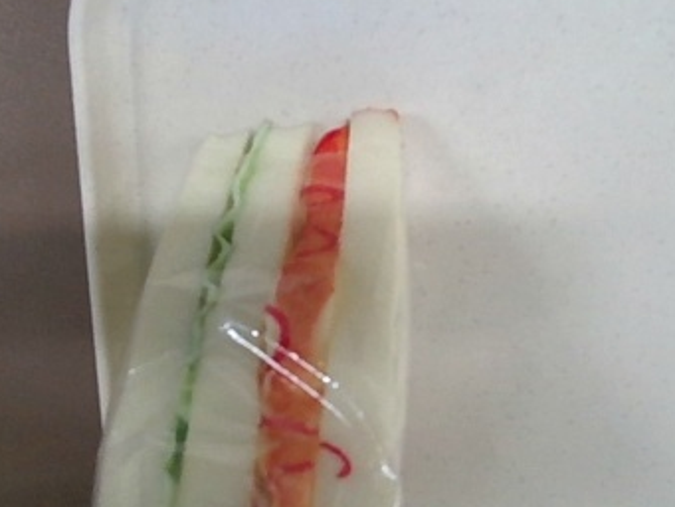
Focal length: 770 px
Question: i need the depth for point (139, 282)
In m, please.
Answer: Looks like 0.203 metres.

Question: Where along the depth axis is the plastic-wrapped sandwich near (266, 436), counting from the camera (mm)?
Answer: Maybe 125 millimetres.

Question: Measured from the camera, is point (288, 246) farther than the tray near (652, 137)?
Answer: no

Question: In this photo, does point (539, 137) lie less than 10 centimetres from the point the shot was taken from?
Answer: no

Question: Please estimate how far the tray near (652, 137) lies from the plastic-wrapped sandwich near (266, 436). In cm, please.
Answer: Somewhere around 11.6 centimetres.

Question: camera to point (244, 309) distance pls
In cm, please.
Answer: Estimated at 14.0 centimetres.

